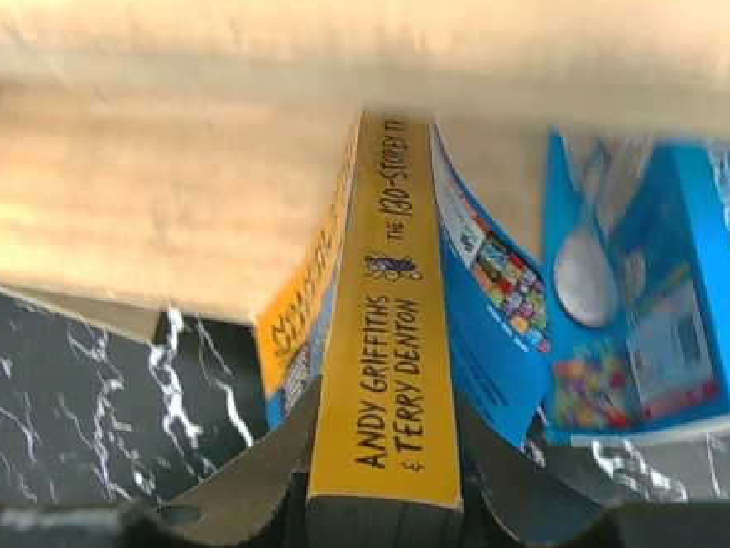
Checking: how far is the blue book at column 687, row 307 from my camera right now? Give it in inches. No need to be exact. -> 6 inches
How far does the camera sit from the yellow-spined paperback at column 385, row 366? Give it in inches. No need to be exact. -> 4 inches
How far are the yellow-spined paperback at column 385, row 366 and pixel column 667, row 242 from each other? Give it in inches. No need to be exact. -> 4 inches
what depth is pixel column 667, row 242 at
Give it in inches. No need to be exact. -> 6 inches
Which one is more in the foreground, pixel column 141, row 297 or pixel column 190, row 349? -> pixel column 141, row 297
